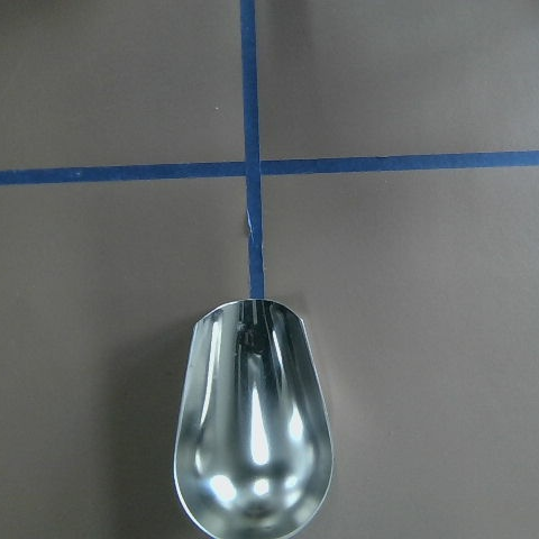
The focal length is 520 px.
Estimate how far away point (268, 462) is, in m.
0.332
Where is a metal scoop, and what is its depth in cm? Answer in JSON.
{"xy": [253, 451], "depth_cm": 33.2}
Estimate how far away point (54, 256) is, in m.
0.354
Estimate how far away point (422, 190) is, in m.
0.357
